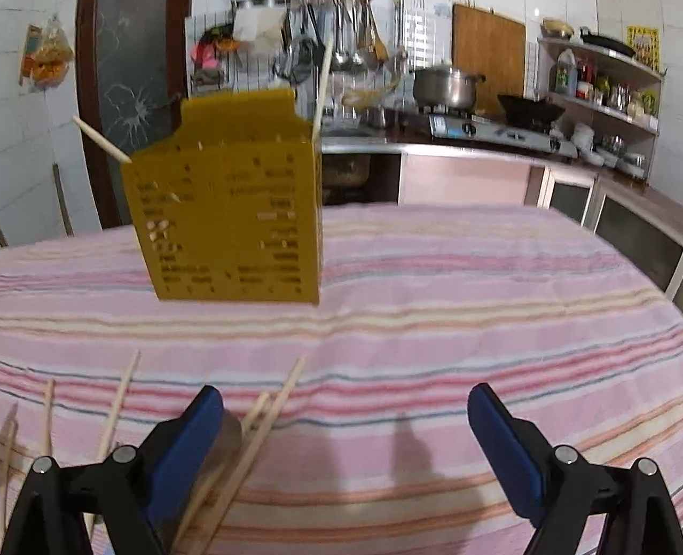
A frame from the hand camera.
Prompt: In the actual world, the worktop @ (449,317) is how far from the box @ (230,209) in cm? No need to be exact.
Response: About 18cm

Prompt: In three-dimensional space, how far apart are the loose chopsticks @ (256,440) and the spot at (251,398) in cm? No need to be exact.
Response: About 3cm

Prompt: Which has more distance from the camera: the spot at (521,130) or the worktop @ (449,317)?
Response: The spot at (521,130)

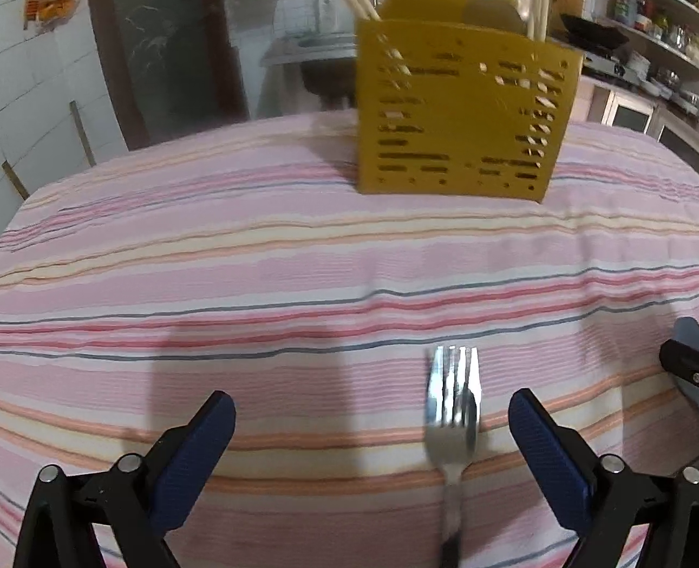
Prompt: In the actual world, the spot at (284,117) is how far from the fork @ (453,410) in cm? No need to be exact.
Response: About 34cm

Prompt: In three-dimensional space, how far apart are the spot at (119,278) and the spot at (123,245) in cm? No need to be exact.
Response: About 4cm

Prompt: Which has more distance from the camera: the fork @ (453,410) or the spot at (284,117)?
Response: The spot at (284,117)

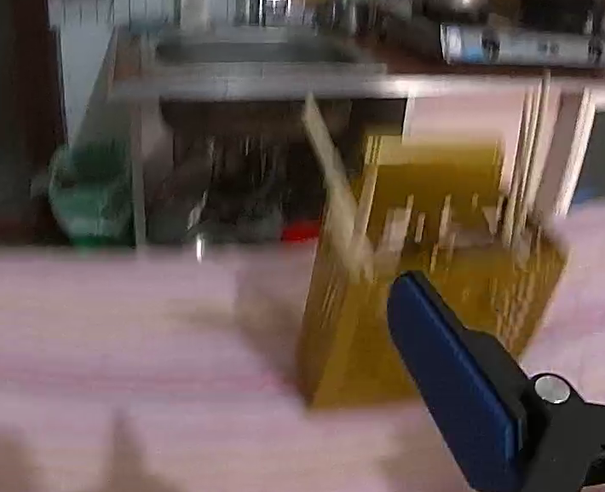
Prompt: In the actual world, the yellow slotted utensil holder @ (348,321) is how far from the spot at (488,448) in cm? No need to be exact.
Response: About 21cm

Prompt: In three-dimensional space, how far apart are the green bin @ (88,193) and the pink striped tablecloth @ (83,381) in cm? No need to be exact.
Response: About 96cm

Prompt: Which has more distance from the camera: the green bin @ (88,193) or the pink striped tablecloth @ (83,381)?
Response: The green bin

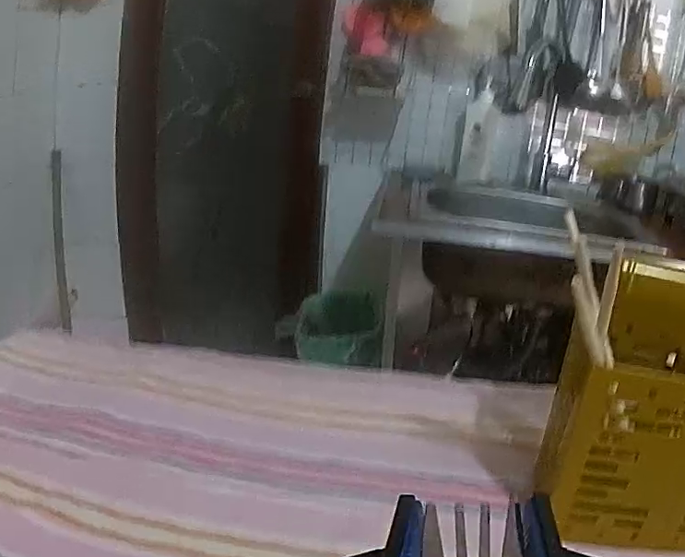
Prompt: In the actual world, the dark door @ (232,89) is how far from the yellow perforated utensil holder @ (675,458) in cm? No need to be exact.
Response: About 152cm

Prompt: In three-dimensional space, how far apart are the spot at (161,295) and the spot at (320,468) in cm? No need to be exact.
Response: About 153cm

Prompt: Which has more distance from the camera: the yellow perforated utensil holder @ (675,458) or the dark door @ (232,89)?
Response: The dark door

